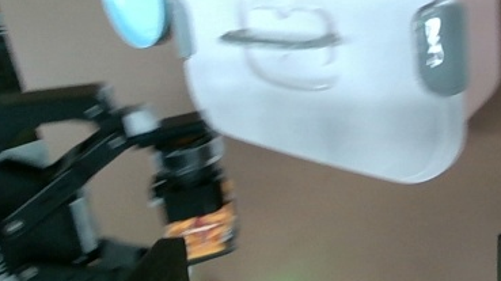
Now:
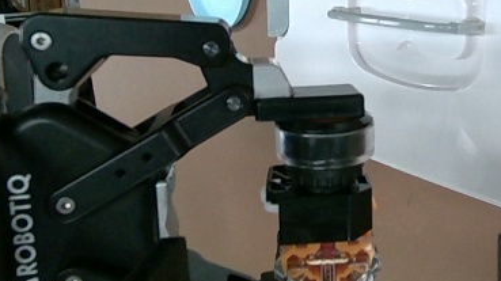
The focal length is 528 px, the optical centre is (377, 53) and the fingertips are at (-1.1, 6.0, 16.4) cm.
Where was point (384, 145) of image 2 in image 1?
[281, 138]
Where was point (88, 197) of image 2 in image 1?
[33, 215]
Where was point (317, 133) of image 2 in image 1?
[180, 149]
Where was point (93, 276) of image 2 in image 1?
[43, 265]
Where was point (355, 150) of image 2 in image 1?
[205, 156]
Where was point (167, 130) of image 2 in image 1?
[74, 168]
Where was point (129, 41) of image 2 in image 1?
[38, 116]
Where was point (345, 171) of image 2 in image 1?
[203, 170]
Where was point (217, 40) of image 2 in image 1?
[98, 103]
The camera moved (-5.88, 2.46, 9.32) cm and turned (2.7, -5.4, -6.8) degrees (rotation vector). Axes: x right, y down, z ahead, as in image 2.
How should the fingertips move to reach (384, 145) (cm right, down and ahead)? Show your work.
In image 1: (281, 138)
Lens distortion: small
Corrected for the turn = (281, 138) rotated by (-2.7, 5.4, 6.8) degrees = (320, 153)
Disparity in x = 320 − 384 = -64 px
Pixels from centre = 320 − 377 = -57 px
Depth = (focal length × move right − pixels from centre × move ahead) ÷ disparity = (528 × (-5.88) − (-57) × 9.32) ÷ (-64) = (-3104.64 − (-531.24)) ÷ (-64) = -2573.4 ÷ (-64) = 40.2 cm
Right of the camera = (x − centre x) × depth ÷ focal length = (384 − 377) × 40.2 ÷ 528 = 0.5 cm
Down from the camera = (y − centre y) × depth ÷ focal length = (145 − 53) × 40.2 ÷ 528 = 7.0 cm
Offset = (right, down, depth) − fingertips = (0.5, 7.0, 40.2) − (-1.1, 6.0, 16.4) = (1.6, 1.0, 23.8) cm
Is that point where the fingertips would close? no
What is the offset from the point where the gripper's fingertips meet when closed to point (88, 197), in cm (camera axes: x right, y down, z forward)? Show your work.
In image 1: (33, 215)
Lens distortion: small, but the parallax is too slight for a reliable depth
Estimated depth ≈ 17.3 cm
Right of the camera ≈ -9.6 cm
Down from the camera ≈ 4.8 cm
Offset = (right, down, depth) − fingertips = (-9.6, 4.8, 17.3) − (-1.1, 6.0, 16.4) = (-8.5, -1.2, 0.9) cm
Is that point where the fingertips would close? no
